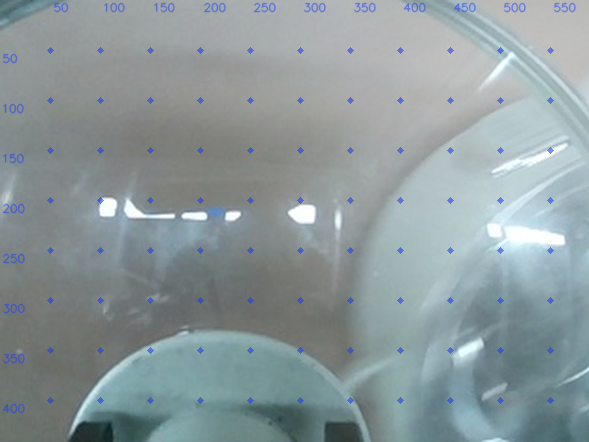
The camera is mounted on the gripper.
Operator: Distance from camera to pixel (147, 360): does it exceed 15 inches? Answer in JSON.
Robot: {"answer": false}
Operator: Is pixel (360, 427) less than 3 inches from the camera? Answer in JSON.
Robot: {"answer": false}
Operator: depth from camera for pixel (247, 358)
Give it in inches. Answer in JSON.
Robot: {"answer_in": 6.2}
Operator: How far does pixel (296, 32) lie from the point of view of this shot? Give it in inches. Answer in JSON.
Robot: {"answer_in": 16.1}
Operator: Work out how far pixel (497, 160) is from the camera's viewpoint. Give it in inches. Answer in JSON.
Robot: {"answer_in": 15.1}
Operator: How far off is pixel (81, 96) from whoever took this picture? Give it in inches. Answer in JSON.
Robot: {"answer_in": 15.2}
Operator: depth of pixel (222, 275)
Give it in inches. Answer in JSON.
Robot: {"answer_in": 16.2}
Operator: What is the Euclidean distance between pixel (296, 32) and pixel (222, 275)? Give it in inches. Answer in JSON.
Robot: {"answer_in": 5.6}
